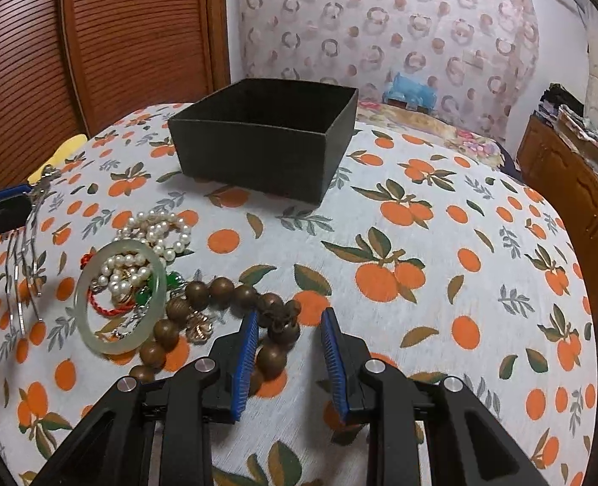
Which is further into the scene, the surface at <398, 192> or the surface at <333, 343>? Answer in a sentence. Between the surface at <398, 192> and the surface at <333, 343>, the more distant from the lens is the surface at <398, 192>.
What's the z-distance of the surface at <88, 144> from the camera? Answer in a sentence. The camera depth at the surface at <88, 144> is 29.8 centimetres.
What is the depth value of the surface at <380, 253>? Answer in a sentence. In camera coordinates, the surface at <380, 253> has a depth of 16.0 centimetres.
